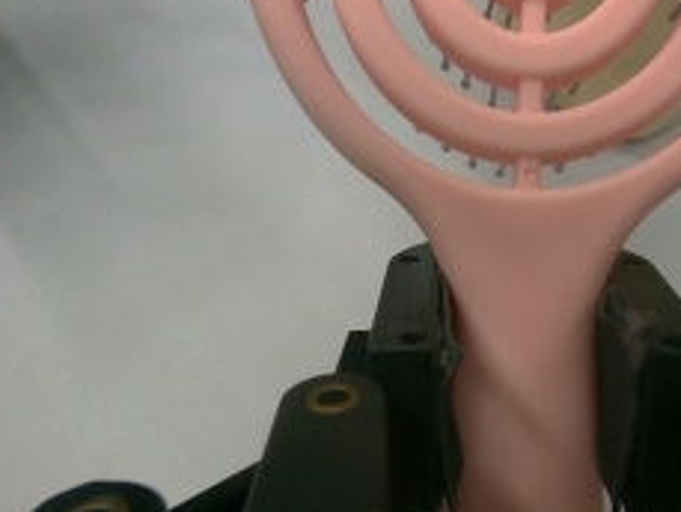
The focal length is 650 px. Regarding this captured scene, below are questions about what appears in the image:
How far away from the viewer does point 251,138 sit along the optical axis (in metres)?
0.269

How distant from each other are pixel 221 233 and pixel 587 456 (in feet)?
0.607

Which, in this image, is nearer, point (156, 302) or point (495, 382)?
point (495, 382)

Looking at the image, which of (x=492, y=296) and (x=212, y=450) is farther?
(x=212, y=450)

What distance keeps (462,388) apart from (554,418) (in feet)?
0.038

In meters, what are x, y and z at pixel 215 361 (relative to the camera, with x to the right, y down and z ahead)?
(-0.038, 0.033, 0.212)

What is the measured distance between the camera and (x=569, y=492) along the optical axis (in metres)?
0.074

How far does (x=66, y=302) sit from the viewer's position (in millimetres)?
235

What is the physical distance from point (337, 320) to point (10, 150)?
0.160m

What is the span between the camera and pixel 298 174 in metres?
0.254

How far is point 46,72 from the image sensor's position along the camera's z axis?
0.312 metres

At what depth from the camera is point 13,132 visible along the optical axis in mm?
290

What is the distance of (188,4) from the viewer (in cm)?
33.1

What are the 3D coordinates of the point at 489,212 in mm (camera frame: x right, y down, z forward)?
(17, -5, 72)

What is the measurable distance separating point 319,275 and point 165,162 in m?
0.086

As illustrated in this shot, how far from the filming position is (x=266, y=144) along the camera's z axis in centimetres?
26.6

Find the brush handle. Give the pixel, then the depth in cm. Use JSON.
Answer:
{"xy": [533, 355], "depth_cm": 7.3}

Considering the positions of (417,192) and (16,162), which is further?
(16,162)
